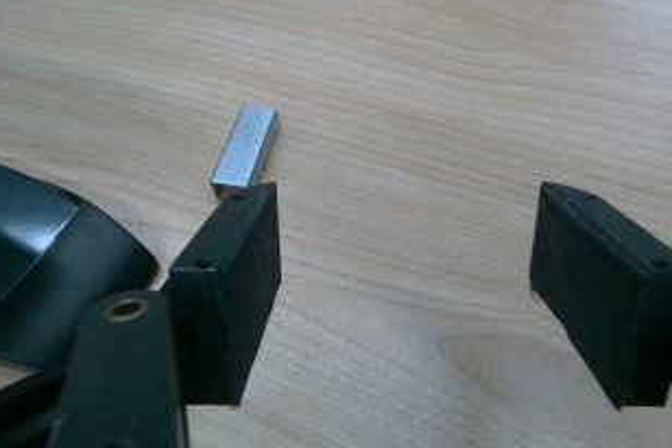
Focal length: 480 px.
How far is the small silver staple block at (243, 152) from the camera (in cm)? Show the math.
True size ≈ 1.4 cm
Edges: (227, 146), (265, 162)
Apparent size = √((265 - 227)² + (162 - 146)²) = 41 px
Depth = focal length × true size / apparent size = 480 × 1.4 / 41 = 16.4 cm
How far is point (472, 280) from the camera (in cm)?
14.4
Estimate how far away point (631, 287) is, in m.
0.068
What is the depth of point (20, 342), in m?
0.119
